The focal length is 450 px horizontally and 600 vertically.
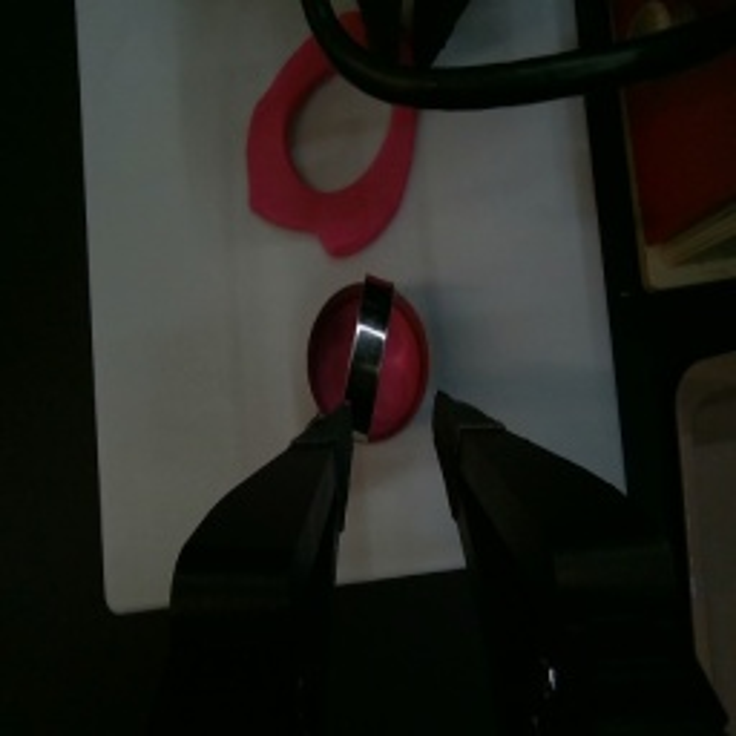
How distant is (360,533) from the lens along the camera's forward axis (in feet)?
0.76

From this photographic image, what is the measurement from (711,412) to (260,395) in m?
0.24

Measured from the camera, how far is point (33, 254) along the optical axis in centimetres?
24.6

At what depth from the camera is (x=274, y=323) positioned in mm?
240

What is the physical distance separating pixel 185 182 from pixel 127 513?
5.37 inches

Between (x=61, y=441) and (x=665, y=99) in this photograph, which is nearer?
(x=665, y=99)

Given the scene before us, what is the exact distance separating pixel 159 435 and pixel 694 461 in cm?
27.4

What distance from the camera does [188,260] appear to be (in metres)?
0.24

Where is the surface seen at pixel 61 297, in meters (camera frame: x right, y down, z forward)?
(-0.168, -0.029, 0.244)

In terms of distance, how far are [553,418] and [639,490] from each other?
0.05m

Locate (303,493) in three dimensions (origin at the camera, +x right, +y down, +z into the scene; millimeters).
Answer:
(-13, 19, 91)

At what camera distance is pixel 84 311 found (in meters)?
0.24

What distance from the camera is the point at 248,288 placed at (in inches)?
9.52

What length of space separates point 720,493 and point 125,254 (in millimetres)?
328

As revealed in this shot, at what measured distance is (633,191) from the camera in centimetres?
23.7

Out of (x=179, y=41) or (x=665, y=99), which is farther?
(x=179, y=41)

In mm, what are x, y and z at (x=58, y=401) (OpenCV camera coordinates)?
(-167, 13, 241)

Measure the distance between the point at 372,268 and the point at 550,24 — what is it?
0.471ft

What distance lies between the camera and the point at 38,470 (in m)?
0.24

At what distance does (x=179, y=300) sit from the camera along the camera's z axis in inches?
9.52
